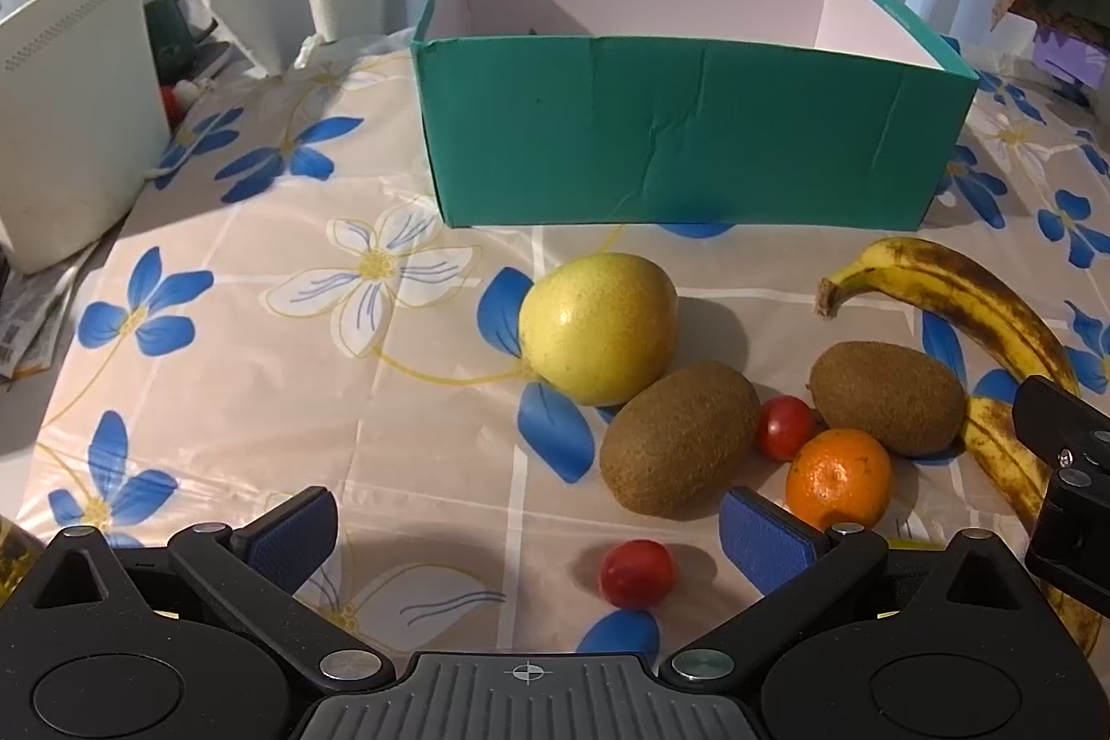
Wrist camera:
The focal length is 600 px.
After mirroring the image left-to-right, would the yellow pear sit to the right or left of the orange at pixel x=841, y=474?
right
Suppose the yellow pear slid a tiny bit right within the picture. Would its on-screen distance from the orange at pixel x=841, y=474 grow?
no
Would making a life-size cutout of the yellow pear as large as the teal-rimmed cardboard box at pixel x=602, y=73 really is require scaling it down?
no
